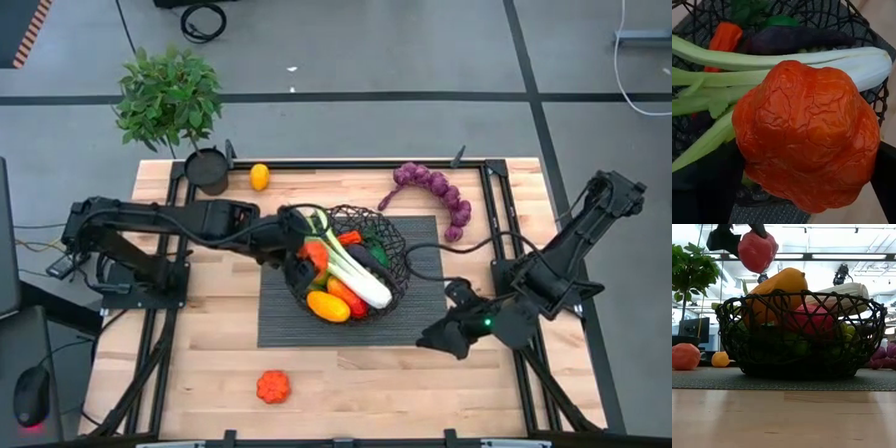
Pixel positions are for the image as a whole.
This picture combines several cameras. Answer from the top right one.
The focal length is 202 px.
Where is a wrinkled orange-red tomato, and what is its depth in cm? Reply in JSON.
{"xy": [806, 134], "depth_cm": 7.4}
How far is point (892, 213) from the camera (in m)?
0.08
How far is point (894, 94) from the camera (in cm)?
42.1
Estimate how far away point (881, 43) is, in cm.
43.3
